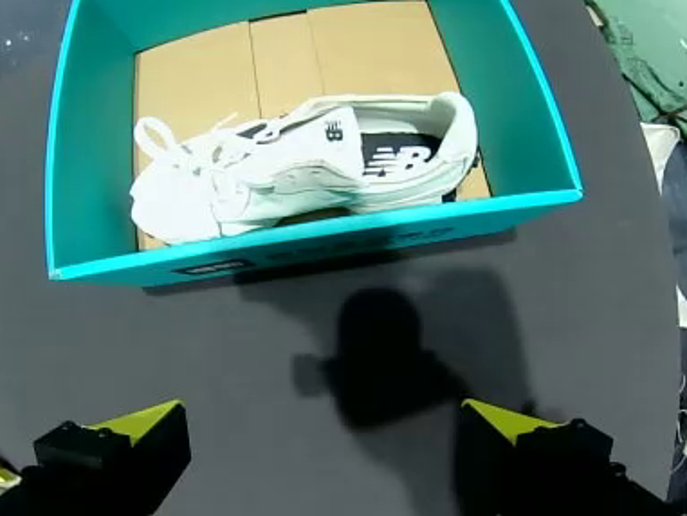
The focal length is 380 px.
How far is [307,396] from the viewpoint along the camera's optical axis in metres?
0.335

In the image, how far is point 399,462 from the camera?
1.081ft

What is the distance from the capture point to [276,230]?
8.31 inches

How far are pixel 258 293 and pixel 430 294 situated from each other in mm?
158

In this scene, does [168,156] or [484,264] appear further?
[484,264]

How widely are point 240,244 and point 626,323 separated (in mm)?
419

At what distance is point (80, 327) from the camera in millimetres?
336

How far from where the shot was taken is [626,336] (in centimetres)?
34.8

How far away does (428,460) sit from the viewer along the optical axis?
330 mm

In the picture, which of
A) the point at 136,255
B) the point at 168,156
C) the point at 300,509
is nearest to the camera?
the point at 136,255

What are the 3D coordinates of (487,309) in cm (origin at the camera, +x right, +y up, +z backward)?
(13.9, -4.8, -34.7)

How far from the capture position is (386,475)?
1.075 feet

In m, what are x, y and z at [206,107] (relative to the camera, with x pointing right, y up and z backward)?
(-0.140, 0.158, -0.358)

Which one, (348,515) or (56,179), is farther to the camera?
(348,515)

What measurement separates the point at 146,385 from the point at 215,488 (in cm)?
12.7

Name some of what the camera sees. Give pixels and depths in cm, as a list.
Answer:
- white shoe (307,161): 24.2 cm

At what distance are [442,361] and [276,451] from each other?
180 millimetres

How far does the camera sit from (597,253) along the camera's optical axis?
14.02 inches
